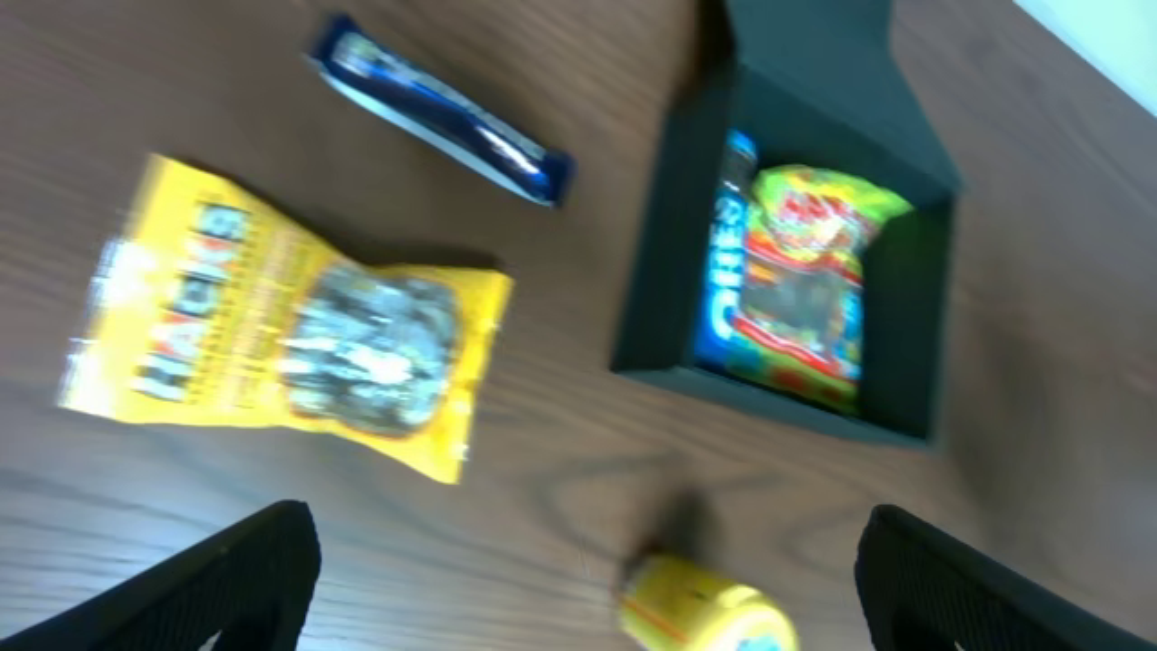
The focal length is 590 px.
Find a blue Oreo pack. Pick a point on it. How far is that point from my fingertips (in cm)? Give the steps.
Where the fingertips would meet: at (577, 534), depth ≈ 9.5 cm
Blue Oreo pack: at (375, 78), depth ≈ 29.5 cm
Ahead = object depth - fingertip depth = 29.5 - 9.5 = 20.0 cm
Right of the fingertips ≈ -10.4 cm
Down from the fingertips ≈ -15.9 cm
Total distance = √(ahead² + right² + down²) = √(20.0² + (-10.4)² + (-15.9)²) = 27.6 cm
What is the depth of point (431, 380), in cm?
28.7
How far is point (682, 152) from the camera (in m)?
0.36
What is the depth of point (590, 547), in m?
0.35
